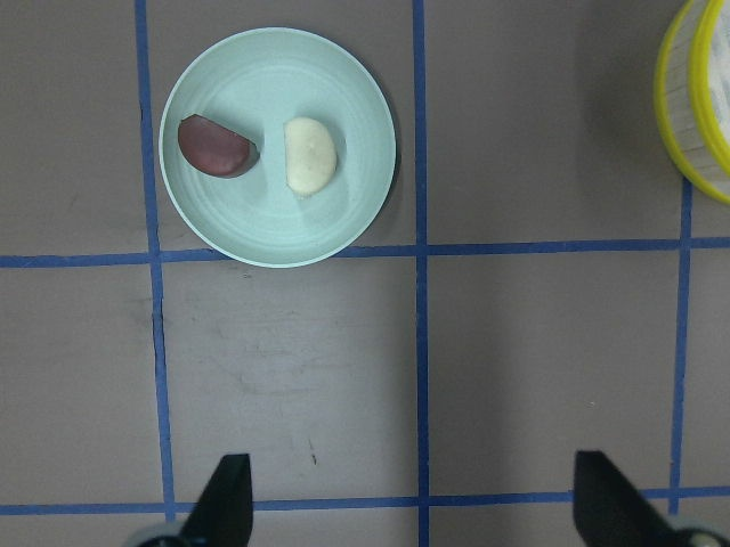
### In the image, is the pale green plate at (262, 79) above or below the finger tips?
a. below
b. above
b.

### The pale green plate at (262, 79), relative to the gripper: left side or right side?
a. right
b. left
b.

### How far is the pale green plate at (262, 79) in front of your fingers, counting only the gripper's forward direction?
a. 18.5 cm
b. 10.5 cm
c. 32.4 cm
c.

